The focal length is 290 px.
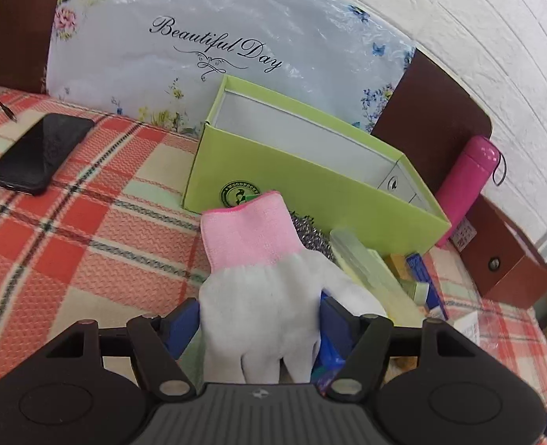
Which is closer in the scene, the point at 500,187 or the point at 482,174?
the point at 482,174

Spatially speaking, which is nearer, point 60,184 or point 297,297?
point 297,297

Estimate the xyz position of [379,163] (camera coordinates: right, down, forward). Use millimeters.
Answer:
(159, -88, 409)

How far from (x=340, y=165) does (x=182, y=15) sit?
29.8 cm

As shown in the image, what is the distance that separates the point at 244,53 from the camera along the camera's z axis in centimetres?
32.0

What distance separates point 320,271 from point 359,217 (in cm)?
12.3

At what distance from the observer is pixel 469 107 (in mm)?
362

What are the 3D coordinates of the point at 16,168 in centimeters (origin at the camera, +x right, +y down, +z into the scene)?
(-23.7, -5.3, 18.8)

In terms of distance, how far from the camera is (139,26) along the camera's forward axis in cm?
28.0

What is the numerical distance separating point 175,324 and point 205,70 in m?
0.329

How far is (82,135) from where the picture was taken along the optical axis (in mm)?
264

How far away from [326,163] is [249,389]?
0.377m

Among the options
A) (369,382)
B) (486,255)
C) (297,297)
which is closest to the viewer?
(369,382)

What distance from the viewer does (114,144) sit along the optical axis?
0.284 meters

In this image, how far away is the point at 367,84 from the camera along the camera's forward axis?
0.348 meters

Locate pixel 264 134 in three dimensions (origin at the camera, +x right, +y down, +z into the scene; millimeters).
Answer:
(-12, -116, 374)

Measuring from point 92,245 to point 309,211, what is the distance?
18.8 centimetres

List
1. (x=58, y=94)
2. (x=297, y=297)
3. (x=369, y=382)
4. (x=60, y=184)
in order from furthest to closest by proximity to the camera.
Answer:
(x=58, y=94), (x=60, y=184), (x=297, y=297), (x=369, y=382)

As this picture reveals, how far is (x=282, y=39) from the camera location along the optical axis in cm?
31.0

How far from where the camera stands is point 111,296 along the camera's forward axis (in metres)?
0.170

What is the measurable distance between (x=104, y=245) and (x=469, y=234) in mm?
556

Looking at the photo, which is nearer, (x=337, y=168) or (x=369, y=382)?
(x=369, y=382)

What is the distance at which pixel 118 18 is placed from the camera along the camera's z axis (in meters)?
0.267
